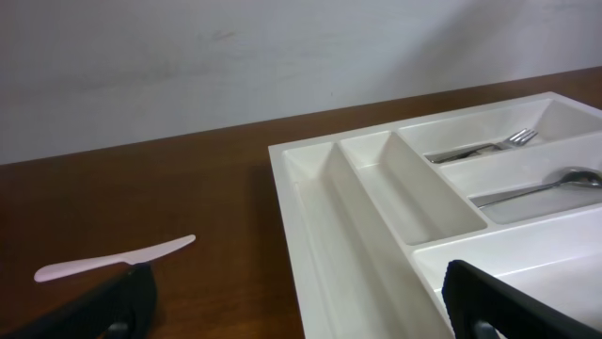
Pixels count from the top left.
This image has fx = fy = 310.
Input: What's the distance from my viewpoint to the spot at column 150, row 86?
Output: 0.564 meters
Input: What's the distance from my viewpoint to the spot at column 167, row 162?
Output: 0.529 meters
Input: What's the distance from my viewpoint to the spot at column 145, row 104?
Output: 0.580 meters
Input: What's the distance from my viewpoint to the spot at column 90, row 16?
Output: 0.498 meters
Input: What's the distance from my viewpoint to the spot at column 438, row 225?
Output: 0.322 meters
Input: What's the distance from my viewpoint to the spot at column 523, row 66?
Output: 0.629 meters
